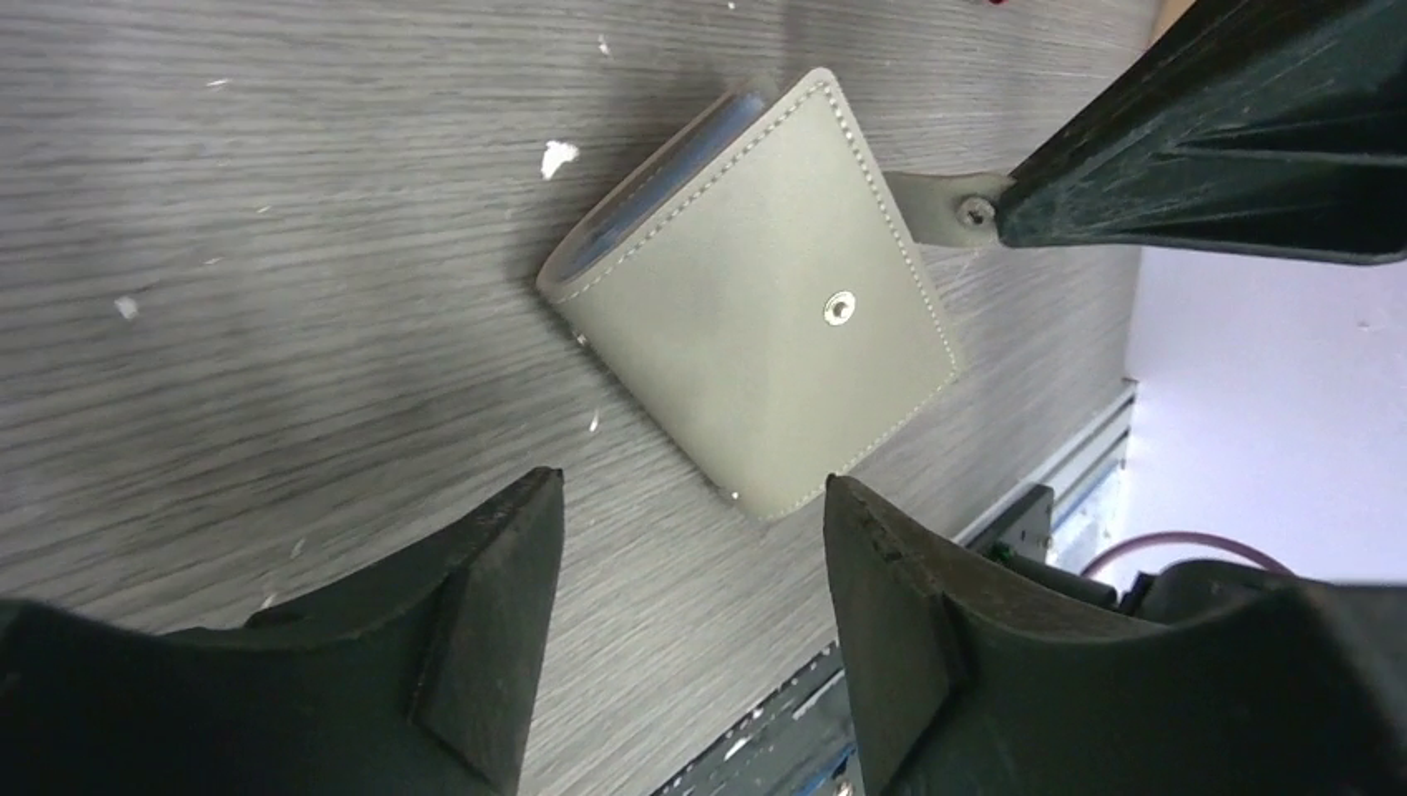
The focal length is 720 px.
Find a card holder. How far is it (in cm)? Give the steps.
Position in the image: (735, 281)
Opposite edges: (645, 407), (889, 192)
Apparent size = √((889 - 645)² + (407 - 192)²) = 325 px
Physical size ≈ 7.8 cm
Depth = focal length × physical size / apparent size = 720 × 7.8 / 325 = 17.3 cm
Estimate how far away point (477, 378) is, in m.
0.152
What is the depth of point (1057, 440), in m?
0.463
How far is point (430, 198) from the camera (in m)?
0.137
